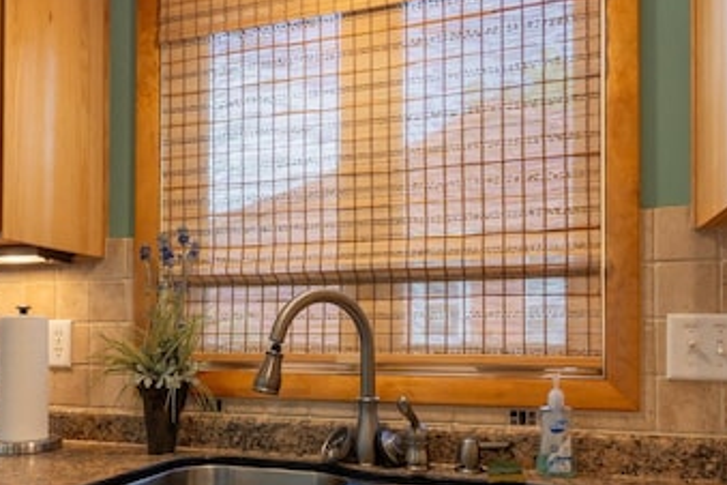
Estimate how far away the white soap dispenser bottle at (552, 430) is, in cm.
122.4
